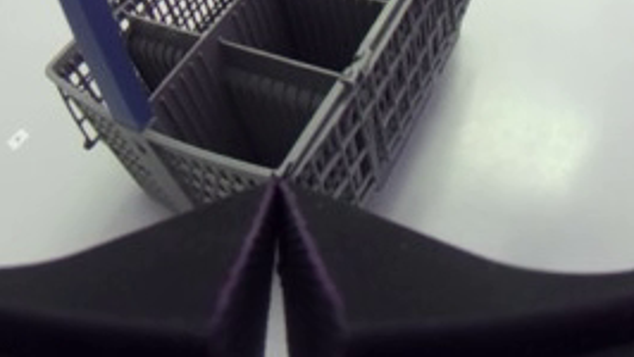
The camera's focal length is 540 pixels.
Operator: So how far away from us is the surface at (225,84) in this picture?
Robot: Its depth is about 26.1 cm.
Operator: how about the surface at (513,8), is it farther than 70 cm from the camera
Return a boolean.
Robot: false
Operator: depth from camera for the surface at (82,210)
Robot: Roughly 34.5 cm.
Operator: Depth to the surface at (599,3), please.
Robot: Roughly 36.2 cm from the viewpoint.
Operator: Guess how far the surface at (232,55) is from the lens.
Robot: Approximately 24.9 cm.
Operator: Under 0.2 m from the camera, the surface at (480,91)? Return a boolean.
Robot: false
